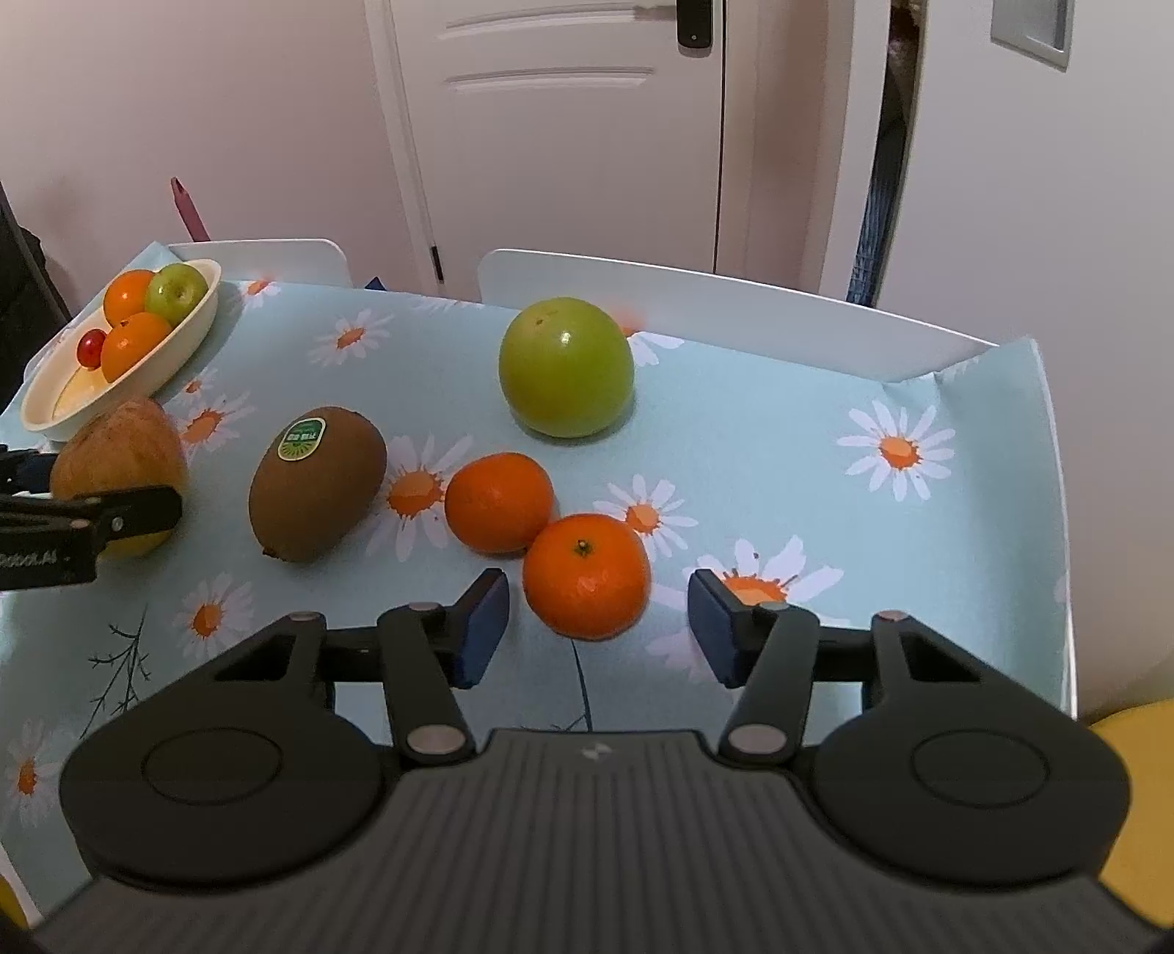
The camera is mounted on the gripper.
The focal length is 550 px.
With left and right reversed by mistake, which of the kiwi or the small mandarin at (588, 575) would be picked as 'the one on the right'?
the kiwi
Suppose a calibration error shifted a marker from the kiwi to the small mandarin at (588, 575). In which direction is the shift, left or right?
right
